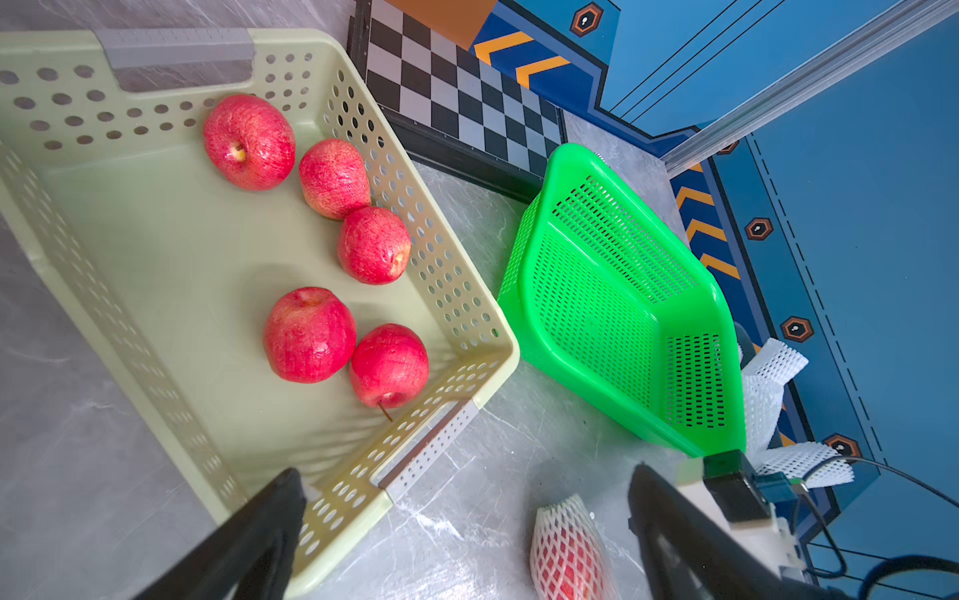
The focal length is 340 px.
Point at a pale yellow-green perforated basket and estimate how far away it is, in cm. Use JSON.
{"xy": [168, 257], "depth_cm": 23.7}
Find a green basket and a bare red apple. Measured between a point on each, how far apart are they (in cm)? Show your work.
Green basket: at (611, 301), depth ≈ 50.7 cm
Bare red apple: at (311, 326), depth ≈ 22.0 cm
Difference across the image ≈ 31.8 cm
Depth difference = 50.7 - 22.0 = 28.7 cm
Distance = √(difference across the image² + depth difference²) = √(31.8² + 28.7²) = 42.8 cm
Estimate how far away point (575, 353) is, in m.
0.43
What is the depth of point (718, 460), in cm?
25.5
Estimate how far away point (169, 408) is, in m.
0.18
